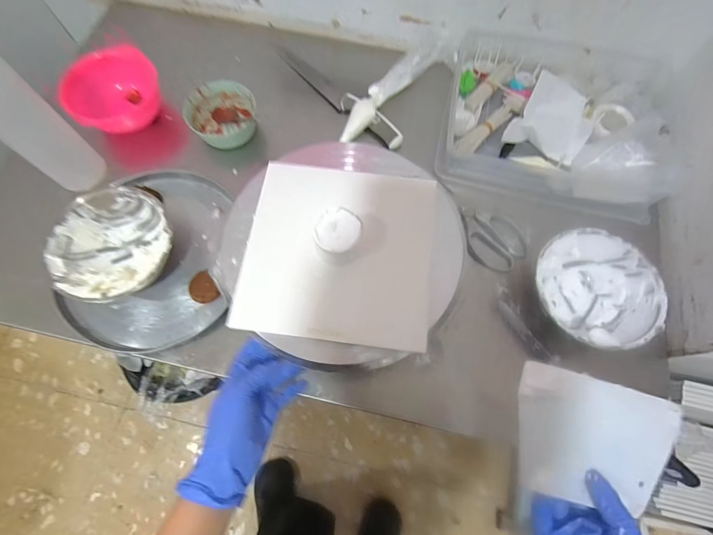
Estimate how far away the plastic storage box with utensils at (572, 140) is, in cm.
62.4
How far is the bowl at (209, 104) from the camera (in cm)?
63.8
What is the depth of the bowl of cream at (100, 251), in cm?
51.7
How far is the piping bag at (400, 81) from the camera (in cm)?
63.4
